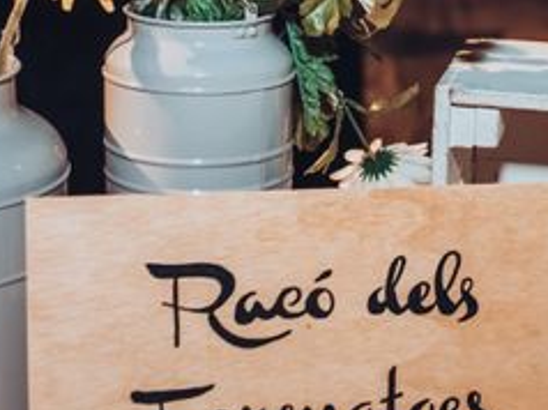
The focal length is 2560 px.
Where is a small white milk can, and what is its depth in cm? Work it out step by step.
Location: (196, 107)
Endpoints: (104, 111), (293, 100)
Size in the image = √((293 − 104)² + (111 − 100)²) = 189 px
True size ≈ 11.6 cm
Depth = focal length × true size / size in the image = 2560 × 11.6 / 189 = 157.1 cm
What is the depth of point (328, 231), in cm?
149.7
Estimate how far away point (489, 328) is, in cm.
152.2
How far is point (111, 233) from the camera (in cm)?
146.6
